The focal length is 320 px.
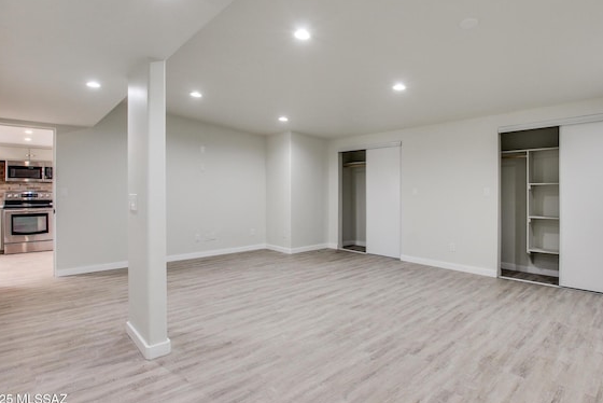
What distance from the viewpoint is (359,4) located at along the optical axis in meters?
2.02

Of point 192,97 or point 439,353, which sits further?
point 192,97

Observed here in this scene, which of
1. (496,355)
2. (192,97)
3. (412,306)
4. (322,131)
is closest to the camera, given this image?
(496,355)

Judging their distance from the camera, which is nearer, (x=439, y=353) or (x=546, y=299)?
(x=439, y=353)

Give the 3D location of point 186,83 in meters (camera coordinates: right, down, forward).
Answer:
(-1.32, -1.37, 3.71)

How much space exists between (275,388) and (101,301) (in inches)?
104

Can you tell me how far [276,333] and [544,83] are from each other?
3.77 meters

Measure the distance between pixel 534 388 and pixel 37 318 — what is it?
166 inches

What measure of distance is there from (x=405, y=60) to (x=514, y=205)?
3.59 meters

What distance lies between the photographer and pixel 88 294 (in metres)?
3.94

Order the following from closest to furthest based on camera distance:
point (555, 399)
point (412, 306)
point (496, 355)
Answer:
1. point (555, 399)
2. point (496, 355)
3. point (412, 306)

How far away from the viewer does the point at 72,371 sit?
7.61 feet

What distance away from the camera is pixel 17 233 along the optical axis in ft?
21.5

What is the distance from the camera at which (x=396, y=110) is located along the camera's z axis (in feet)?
14.8

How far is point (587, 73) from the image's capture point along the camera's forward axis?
2987 millimetres

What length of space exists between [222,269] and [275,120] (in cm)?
258

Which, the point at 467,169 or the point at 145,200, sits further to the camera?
the point at 467,169

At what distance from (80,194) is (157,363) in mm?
3611

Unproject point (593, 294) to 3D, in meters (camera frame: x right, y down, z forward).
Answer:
(3.58, 1.14, 3.76)

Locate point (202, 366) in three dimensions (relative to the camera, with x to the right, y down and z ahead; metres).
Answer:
(-0.69, 1.16, 2.33)

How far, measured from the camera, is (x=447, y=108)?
14.2 feet

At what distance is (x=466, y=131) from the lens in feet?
16.0

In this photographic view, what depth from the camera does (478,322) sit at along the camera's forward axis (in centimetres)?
301
